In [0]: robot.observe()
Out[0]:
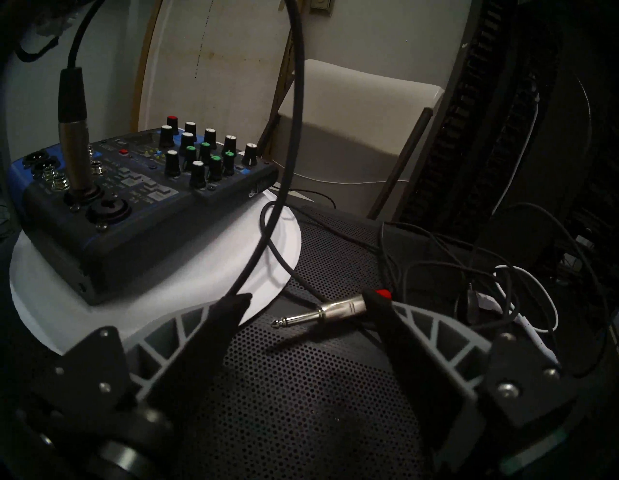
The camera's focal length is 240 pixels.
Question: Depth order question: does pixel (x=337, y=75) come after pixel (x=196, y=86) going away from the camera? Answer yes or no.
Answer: No

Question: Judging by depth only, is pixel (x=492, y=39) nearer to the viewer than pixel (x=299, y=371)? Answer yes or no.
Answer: No

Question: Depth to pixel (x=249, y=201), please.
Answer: Roughly 0.227 metres

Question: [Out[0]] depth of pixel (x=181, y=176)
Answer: Roughly 0.170 metres

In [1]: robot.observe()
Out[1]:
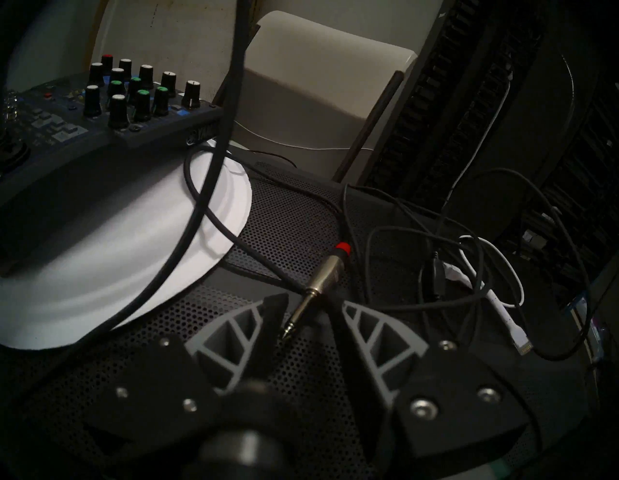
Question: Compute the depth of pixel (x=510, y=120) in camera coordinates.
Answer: Roughly 0.284 metres

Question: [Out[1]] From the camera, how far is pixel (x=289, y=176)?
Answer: Roughly 0.234 metres

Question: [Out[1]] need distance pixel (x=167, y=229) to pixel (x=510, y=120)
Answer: Roughly 0.438 metres

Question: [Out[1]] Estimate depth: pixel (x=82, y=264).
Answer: Roughly 0.093 metres

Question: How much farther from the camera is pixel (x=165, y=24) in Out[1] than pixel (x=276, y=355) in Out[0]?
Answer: 0.497 metres

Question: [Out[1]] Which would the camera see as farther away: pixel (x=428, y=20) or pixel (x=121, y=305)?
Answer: Pixel (x=428, y=20)

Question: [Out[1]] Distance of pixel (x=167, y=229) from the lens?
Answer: Roughly 0.124 metres

